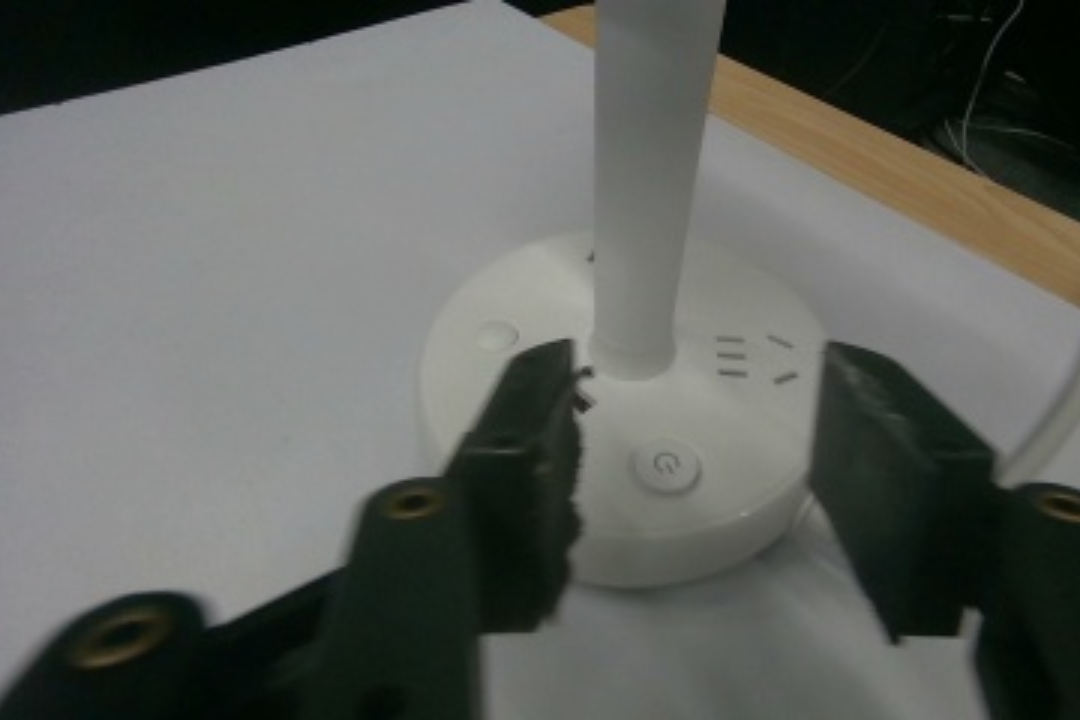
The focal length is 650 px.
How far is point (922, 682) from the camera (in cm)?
15.3
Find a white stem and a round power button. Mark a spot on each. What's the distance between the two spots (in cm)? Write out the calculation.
White stem: at (652, 181), depth ≈ 13.2 cm
Round power button: at (667, 463), depth ≈ 15.5 cm
Difference across the image ≈ 6.1 cm
Depth difference = 15.5 - 13.2 = 2.3 cm
Total distance = √(difference across the image² + depth difference²) = √(6.1² + 2.3²) = 6.5 cm
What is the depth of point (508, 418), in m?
0.082
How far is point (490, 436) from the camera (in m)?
0.077
